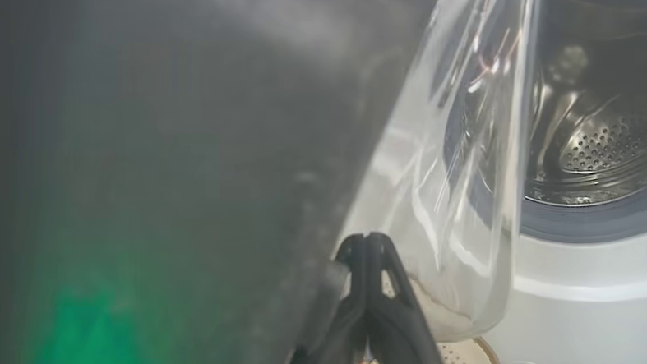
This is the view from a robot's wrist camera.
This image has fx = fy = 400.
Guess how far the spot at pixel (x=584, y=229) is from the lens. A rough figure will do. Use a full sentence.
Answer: In this image, the depth of the spot at pixel (x=584, y=229) is roughly 0.45 meters.
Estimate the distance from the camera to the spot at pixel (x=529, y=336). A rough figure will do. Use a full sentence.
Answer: Relative to the camera, the spot at pixel (x=529, y=336) sits at a depth of 0.53 meters.
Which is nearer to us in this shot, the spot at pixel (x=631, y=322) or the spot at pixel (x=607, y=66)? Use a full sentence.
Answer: Measured from the camera, the closer of the spot at pixel (x=631, y=322) and the spot at pixel (x=607, y=66) is the spot at pixel (x=607, y=66).
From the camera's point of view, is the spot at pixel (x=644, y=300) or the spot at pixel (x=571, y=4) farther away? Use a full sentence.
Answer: Of the spot at pixel (x=571, y=4) and the spot at pixel (x=644, y=300), the one sitting further away is the spot at pixel (x=644, y=300).
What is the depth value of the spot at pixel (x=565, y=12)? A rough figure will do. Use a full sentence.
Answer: The spot at pixel (x=565, y=12) sits 0.38 meters from the camera.
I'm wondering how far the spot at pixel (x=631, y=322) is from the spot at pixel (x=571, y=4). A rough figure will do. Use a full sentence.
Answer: Going straight from the spot at pixel (x=571, y=4) to the spot at pixel (x=631, y=322) covers 0.38 meters.
